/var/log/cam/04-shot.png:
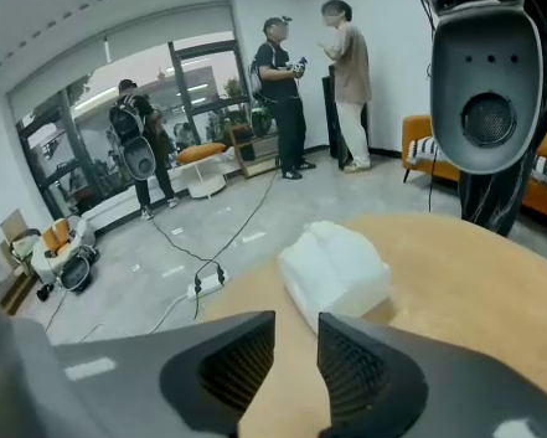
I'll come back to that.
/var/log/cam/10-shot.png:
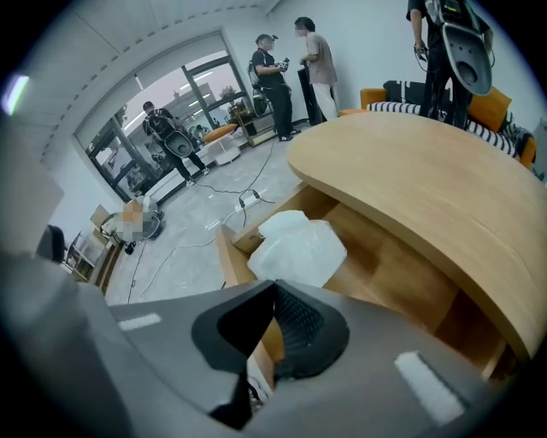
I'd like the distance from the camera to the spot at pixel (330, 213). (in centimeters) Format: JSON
{"result_cm": 24}
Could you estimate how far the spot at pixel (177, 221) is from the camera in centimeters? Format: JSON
{"result_cm": 126}
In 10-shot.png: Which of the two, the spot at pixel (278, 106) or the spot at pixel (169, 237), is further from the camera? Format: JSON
{"result": "spot at pixel (278, 106)"}
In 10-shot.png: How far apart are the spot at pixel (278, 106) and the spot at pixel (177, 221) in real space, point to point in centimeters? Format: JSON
{"result_cm": 199}
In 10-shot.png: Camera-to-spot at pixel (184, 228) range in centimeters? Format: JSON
{"result_cm": 109}
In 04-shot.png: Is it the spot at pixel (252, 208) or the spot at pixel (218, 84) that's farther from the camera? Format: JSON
{"result": "spot at pixel (218, 84)"}
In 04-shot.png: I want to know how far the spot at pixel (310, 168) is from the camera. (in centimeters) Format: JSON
{"result_cm": 213}
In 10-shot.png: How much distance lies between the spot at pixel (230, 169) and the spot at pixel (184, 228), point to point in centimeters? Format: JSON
{"result_cm": 107}
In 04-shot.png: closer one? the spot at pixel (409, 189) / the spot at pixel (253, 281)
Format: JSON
{"result": "spot at pixel (253, 281)"}
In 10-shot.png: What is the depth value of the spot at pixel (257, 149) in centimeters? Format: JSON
{"result_cm": 197}
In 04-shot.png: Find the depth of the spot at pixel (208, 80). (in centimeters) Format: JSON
{"result_cm": 225}
